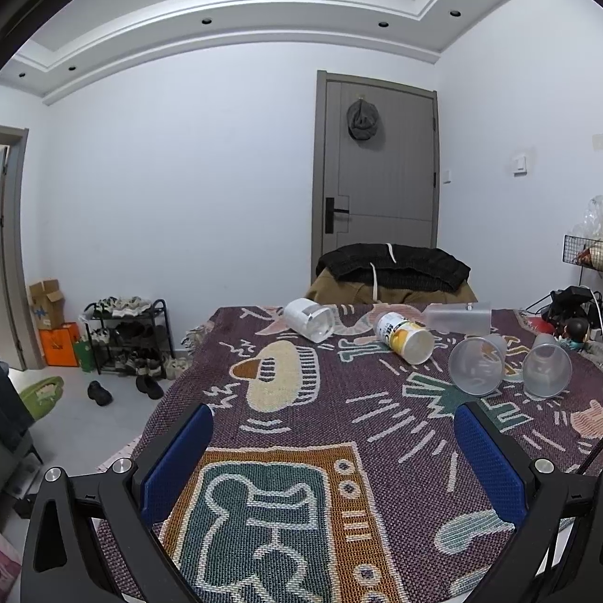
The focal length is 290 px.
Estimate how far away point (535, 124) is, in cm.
84.6
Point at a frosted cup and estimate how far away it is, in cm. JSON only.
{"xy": [458, 316], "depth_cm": 59.9}
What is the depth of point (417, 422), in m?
0.33
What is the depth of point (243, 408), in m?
0.35
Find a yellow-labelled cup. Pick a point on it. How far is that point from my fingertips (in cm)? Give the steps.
Where the fingertips would meet: at (331, 393), depth ≈ 13.1 cm
Yellow-labelled cup: at (405, 337), depth ≈ 46.6 cm
Ahead = object depth - fingertip depth = 46.6 - 13.1 = 33.5 cm
Right of the fingertips ≈ 12.2 cm
Down from the fingertips ≈ -0.3 cm
Total distance = √(ahead² + right² + down²) = √(33.5² + 12.2² + (-0.3)²) = 35.7 cm
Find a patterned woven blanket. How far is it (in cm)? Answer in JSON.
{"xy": [292, 462], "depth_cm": 26.6}
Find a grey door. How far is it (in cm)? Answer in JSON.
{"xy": [376, 179], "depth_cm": 176.9}
